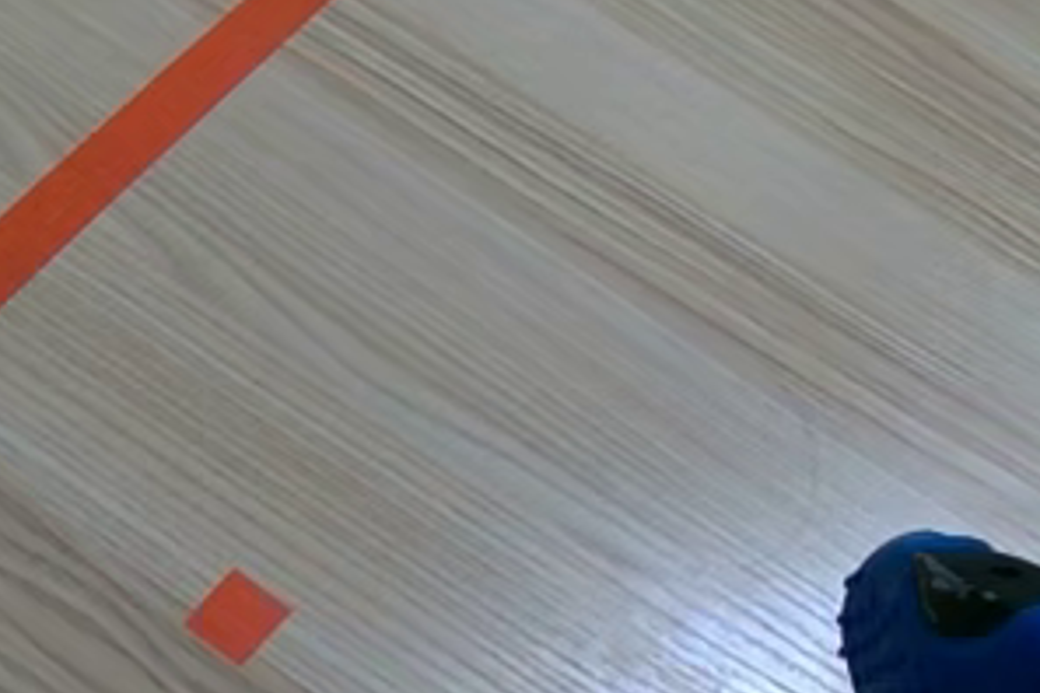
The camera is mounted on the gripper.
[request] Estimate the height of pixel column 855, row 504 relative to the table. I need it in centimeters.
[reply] 0.0 cm
